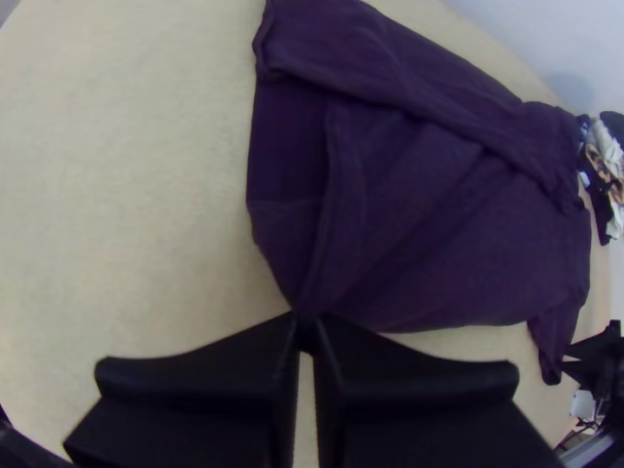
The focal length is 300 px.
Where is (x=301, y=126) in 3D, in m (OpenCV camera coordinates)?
(-0.007, -0.077, 0.203)

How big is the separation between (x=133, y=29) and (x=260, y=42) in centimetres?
11.3

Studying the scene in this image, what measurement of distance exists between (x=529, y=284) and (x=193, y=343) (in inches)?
11.93

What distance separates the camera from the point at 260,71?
199 millimetres

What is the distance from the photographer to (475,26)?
0.371 metres

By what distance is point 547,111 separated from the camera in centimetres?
31.8

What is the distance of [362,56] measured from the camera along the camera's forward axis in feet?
0.700

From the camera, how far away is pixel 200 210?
0.576ft

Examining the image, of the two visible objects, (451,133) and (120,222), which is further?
(451,133)

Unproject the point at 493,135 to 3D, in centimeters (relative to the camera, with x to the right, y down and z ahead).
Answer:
(19.1, -10.4, 26.0)

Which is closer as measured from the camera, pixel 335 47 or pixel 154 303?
pixel 154 303

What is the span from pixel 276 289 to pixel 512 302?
0.220 metres

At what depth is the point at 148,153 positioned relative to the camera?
168 mm

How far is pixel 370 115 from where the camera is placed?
0.215m

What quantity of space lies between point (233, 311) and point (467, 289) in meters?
0.177

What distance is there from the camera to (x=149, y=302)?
0.156m

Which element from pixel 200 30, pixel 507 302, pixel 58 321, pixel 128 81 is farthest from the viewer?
pixel 507 302

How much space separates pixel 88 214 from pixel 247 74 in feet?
0.497

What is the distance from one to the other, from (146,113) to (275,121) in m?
0.092

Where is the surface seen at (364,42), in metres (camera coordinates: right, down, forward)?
(0.045, -0.163, 0.214)

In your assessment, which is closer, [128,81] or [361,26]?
[128,81]

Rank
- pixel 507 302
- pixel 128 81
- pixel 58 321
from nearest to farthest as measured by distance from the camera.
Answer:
pixel 58 321 < pixel 128 81 < pixel 507 302

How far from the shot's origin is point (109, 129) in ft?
0.524
